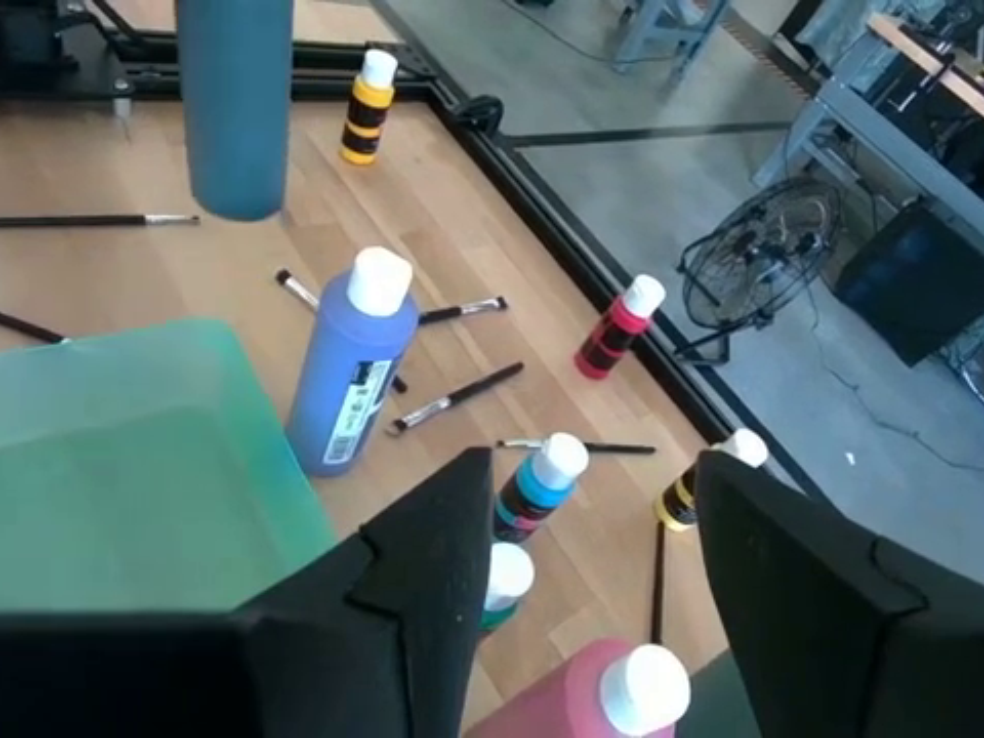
Does nudging the pink-red bottle @ (628, 318) on its left side, as the camera sees it, move it closer or farther, relative to the blue bottle @ (367, 316)? farther
To give the blue bottle @ (367, 316) more sideways clearance from the pink-red bottle @ (628, 318), which way should the blue bottle @ (367, 316) be slid in the image, right or left? left
With two side-by-side cameras at this spot, which would have the smaller pixel offset between views: the blue bottle @ (367, 316) or the pink-red bottle @ (628, 318)? the pink-red bottle
